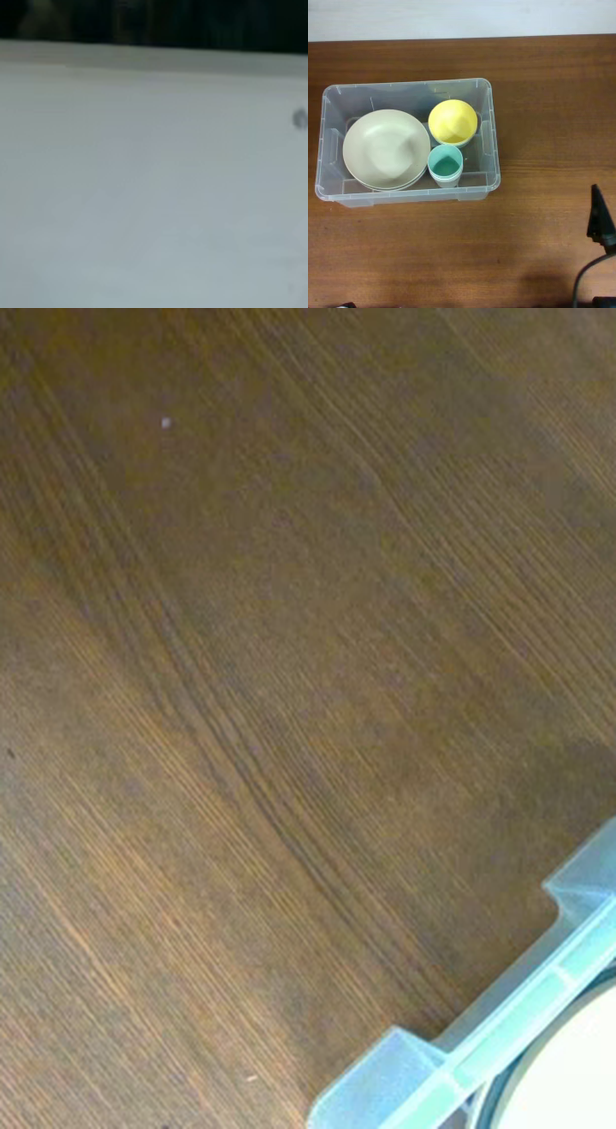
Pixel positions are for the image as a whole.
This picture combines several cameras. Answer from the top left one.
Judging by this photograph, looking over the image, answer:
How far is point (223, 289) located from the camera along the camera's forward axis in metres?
0.69

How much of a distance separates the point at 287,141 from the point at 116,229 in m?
0.21

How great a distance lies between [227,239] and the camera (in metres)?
0.68

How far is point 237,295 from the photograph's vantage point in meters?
0.69

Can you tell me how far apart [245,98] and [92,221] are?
0.705 ft

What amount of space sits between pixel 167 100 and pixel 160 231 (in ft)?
0.46

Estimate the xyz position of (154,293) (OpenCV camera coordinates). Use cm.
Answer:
(0.0, 15.4, 70.9)

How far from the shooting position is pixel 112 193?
2.293ft

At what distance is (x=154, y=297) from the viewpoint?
710 mm

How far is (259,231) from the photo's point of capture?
0.67m

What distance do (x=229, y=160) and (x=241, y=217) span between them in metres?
0.06

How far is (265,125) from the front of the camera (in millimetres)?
649

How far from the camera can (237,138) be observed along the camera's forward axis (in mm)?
657

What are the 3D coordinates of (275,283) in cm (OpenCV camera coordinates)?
(12.8, 13.6, 67.6)
